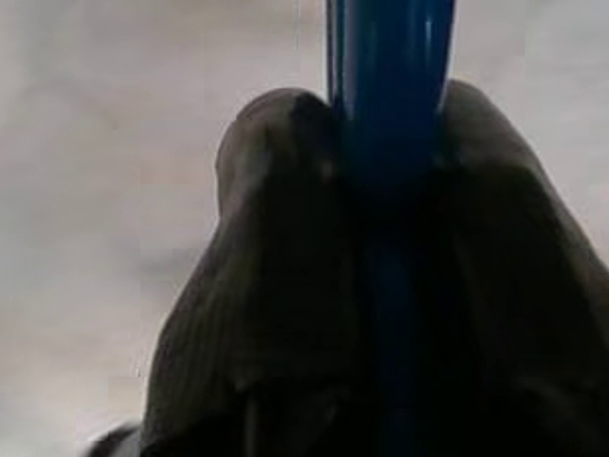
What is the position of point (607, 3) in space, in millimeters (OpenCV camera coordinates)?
(232, -174, 624)

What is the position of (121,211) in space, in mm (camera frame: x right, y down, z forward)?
(-141, -14, 618)

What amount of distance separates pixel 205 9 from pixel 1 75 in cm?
16.7

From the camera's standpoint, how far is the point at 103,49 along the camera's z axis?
615mm

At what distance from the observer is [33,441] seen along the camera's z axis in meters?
0.62

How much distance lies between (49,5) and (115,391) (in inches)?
11.96

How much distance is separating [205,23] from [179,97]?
0.06 metres

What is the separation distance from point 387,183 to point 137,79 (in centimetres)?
57.1

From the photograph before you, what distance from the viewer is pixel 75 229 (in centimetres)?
61.8

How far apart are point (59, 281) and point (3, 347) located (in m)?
0.07

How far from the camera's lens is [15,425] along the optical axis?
62.4cm

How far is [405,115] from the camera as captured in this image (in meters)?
0.07

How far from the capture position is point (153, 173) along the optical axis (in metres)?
0.62

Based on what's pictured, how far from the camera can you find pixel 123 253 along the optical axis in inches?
24.37

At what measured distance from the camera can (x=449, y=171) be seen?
72 mm

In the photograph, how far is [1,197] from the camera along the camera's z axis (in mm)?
617

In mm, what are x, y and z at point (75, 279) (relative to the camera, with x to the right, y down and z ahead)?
(-177, 38, 619)
